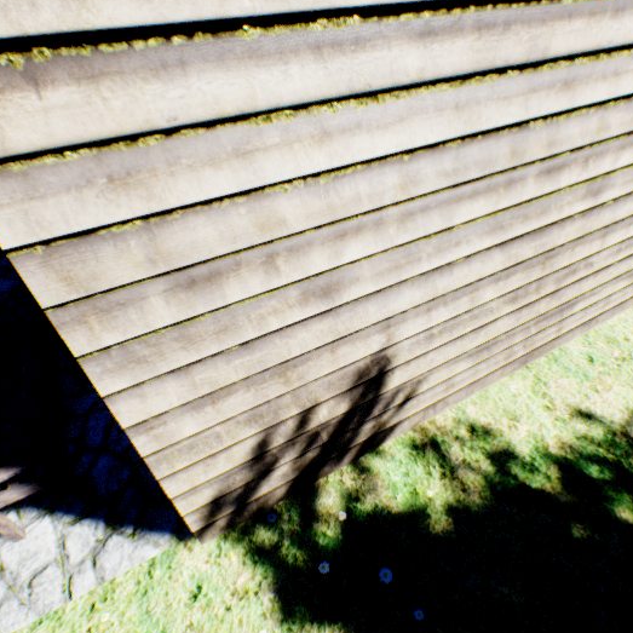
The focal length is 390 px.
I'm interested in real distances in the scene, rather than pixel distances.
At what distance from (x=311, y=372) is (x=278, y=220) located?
0.94 m

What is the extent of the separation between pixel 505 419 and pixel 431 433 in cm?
68

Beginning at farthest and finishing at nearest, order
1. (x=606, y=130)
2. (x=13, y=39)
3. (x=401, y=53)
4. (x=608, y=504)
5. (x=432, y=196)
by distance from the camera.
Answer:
(x=608, y=504), (x=606, y=130), (x=432, y=196), (x=401, y=53), (x=13, y=39)

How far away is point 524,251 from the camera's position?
260cm

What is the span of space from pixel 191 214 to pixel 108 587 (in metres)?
2.58

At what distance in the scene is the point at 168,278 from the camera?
4.84 feet

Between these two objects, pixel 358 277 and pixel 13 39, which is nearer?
pixel 13 39

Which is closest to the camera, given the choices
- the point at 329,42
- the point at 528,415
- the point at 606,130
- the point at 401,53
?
the point at 329,42

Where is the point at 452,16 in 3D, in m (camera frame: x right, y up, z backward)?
(0.49, 1.08, -1.47)

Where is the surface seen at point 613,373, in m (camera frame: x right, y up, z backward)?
(2.84, -0.55, -3.65)

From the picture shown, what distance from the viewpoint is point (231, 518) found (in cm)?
264

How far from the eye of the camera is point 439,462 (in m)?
3.03

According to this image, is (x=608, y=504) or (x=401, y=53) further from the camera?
(x=608, y=504)

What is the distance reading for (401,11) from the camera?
1376 millimetres

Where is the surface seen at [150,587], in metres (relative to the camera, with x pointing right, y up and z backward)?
(-1.09, -1.79, -2.45)

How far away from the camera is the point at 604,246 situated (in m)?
3.15

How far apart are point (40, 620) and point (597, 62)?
4.46m

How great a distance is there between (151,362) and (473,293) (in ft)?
6.59

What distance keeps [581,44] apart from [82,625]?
4.18 metres

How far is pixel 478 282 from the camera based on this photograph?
2533mm

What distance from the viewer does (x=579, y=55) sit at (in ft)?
6.18

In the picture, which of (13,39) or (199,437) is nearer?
(13,39)

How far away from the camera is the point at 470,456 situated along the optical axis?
306 centimetres
